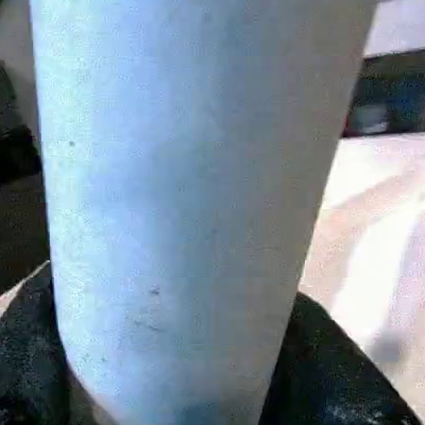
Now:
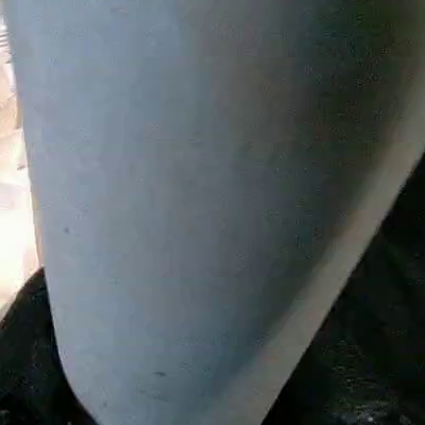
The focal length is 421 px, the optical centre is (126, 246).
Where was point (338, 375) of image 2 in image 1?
on the gripper
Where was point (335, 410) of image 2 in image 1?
on the gripper
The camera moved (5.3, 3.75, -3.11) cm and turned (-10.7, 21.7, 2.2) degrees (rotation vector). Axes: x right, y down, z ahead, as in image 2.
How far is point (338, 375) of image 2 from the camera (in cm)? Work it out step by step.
Match in image 1: it moves with the camera, so can't triangulate
Depth by eye ≈ 7.1 cm
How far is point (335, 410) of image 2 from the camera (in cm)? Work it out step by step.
Match in image 1: it moves with the camera, so can't triangulate
Depth by eye ≈ 6.7 cm
